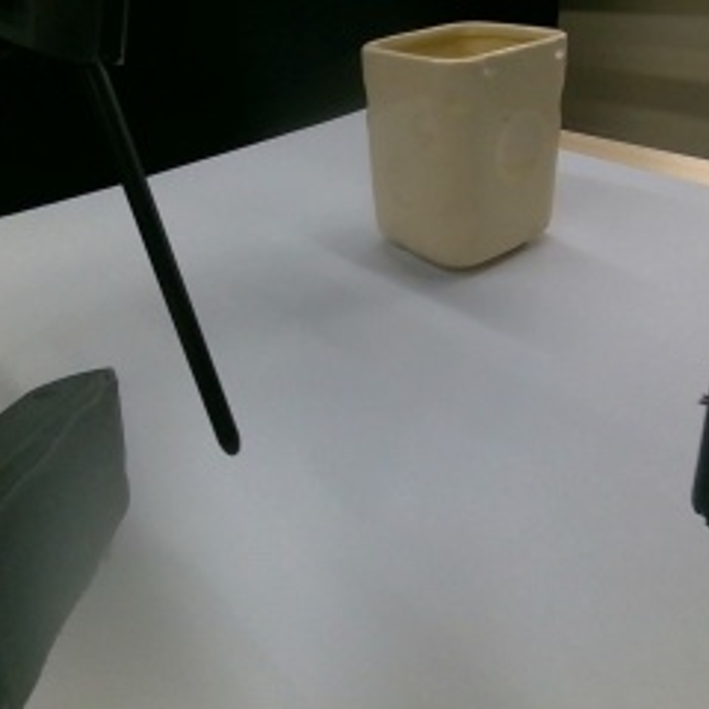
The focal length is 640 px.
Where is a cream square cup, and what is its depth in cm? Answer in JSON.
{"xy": [462, 81], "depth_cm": 28.6}
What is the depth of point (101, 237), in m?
0.44
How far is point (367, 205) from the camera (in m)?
0.44
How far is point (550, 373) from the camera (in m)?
0.27
